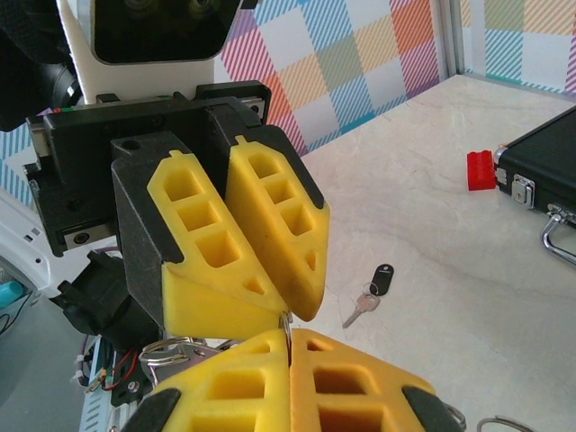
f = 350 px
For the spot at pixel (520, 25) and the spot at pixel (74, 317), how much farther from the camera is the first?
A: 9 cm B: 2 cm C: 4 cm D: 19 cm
D: 19 cm
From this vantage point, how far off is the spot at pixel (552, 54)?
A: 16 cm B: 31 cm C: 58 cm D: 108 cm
C: 58 cm
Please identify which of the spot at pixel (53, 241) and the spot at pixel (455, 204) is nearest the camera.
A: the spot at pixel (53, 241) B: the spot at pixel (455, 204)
A: the spot at pixel (53, 241)
